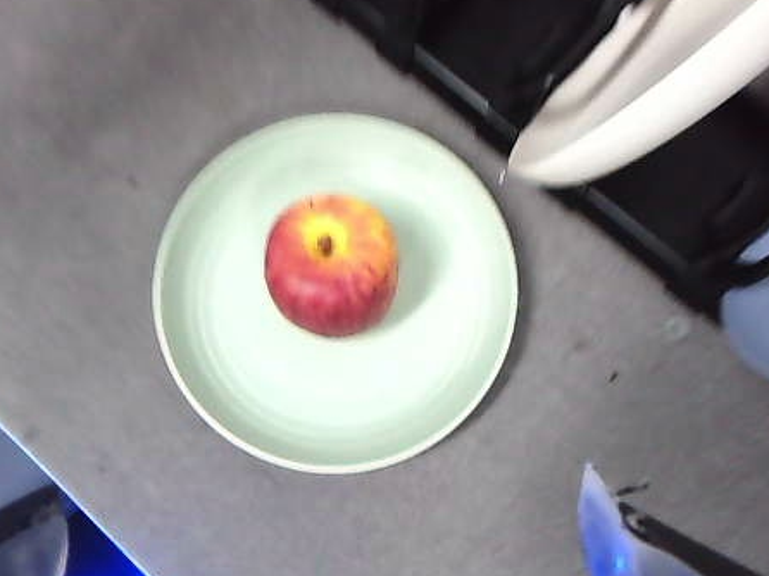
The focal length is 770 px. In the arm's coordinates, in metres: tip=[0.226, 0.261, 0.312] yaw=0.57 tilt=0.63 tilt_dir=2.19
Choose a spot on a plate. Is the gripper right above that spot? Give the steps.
Plate: at (437, 363)
Spot straight below the gripper: (342, 545)
Offset right in the image ≈ 0.051 m
Offset up in the image ≈ 0.099 m
Image right, in the arm's axes = (cos(yaw), sin(yaw)) = (cos(0.57), sin(0.57)) = (0.842, 0.540)
Image up, in the arm's axes = (-sin(yaw), cos(yaw)) = (-0.540, 0.842)
Move = offset right × image right + offset up × image up = 0.051 × (0.842, 0.540) + 0.099 × (-0.540, 0.842) = (-0.011, 0.111) m
Target = tip + move = (0.226, 0.261) + (-0.011, 0.111) = (0.215, 0.372) m
Distance to move = √((-0.011)² + 0.111²) = 0.112 m
Lined up (within 0.02 m)? 0.112 ≥ 0.02, so no
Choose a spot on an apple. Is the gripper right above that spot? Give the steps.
Apple: at (331, 261)
Spot straight below the gripper: (342, 545)
Offset right in the image ≈ -0.005 m
Offset up in the image ≈ 0.134 m
Image right, in the arm's axes = (cos(yaw), sin(yaw)) = (cos(0.57), sin(0.57)) = (0.842, 0.540)
Image up, in the arm's axes = (-sin(yaw), cos(yaw)) = (-0.540, 0.842)
Move = offset right × image right + offset up × image up = -0.005 × (0.842, 0.540) + 0.134 × (-0.540, 0.842) = (-0.077, 0.110) m
Target = tip + move = (0.226, 0.261) + (-0.077, 0.110) = (0.149, 0.371) m
Distance to move = √((-0.077)² + 0.110²) = 0.134 m
Lined up (within 0.02 m)? 0.134 ≥ 0.02, so no
